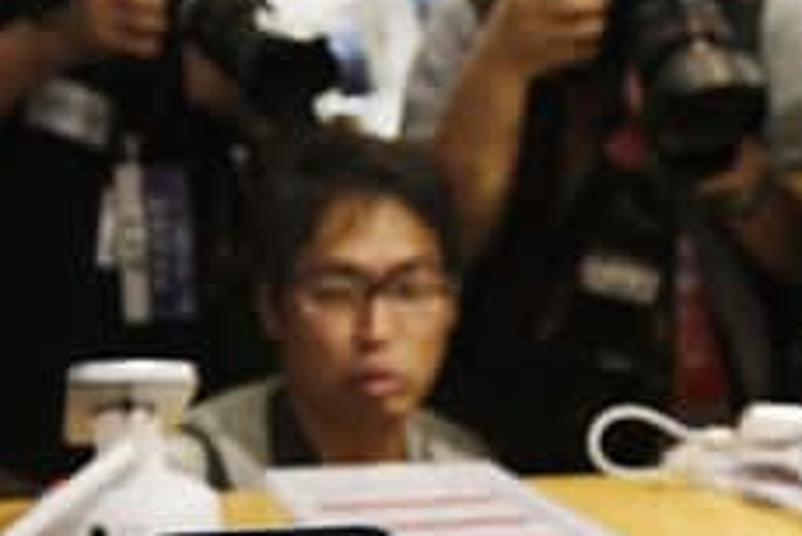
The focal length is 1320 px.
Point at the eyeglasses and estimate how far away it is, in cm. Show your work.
Location: (372, 289)
Edges: (292, 292), (457, 289)
Apparent size = √((457 - 292)² + (292 - 289)²) = 165 px
Real size ≈ 11.7 cm
Depth = focal length × real size / apparent size = 1320 × 11.7 / 165 = 93.6 cm
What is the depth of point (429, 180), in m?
0.944
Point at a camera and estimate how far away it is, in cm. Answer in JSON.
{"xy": [691, 8], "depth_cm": 87.3}
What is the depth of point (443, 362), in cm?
95.8
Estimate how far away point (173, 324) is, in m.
0.921
